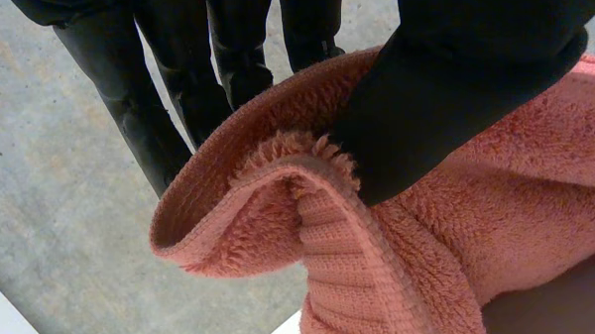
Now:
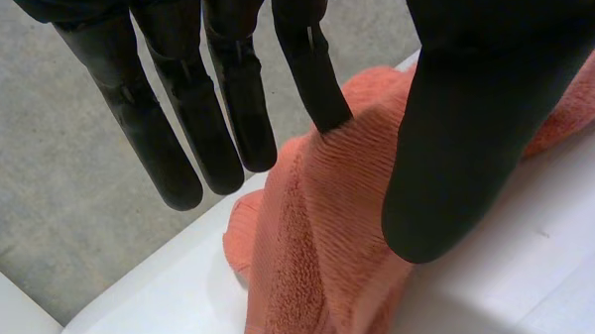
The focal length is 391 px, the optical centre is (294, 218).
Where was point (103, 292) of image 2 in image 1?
out of view
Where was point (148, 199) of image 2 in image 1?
[227, 312]
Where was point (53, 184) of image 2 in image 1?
[141, 301]
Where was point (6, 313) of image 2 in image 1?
out of view
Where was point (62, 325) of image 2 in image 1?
out of view
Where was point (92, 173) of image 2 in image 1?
[177, 289]
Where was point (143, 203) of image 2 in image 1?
[223, 316]
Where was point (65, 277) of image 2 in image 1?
out of view
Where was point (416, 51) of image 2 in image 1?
hidden
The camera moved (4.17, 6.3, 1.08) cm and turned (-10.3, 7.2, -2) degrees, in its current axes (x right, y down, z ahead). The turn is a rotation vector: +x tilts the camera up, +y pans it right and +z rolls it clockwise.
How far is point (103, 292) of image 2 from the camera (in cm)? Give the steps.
Same point in image 1: out of view, so can't triangulate
Estimated depth ≈ 61.5 cm
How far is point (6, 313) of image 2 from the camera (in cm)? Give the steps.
Same point in image 1: out of view, so can't triangulate
Estimated depth ≈ 51.8 cm
